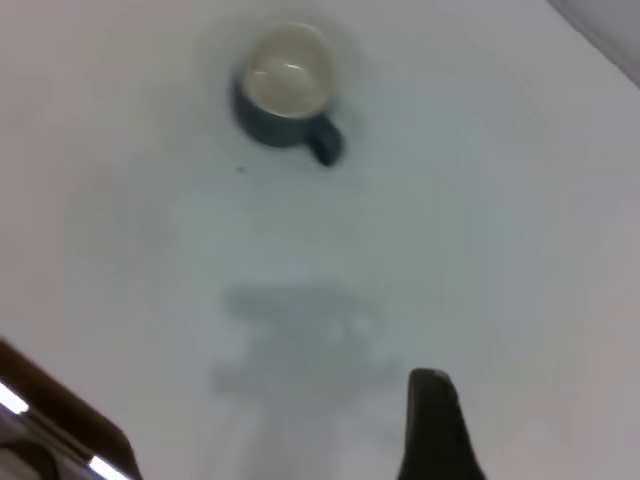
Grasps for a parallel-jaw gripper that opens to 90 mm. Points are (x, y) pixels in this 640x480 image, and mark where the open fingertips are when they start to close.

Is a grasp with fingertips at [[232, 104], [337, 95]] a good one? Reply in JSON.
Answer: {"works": true}

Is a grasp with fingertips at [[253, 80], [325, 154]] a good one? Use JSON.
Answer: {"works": false, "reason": "finger_hits_object"}

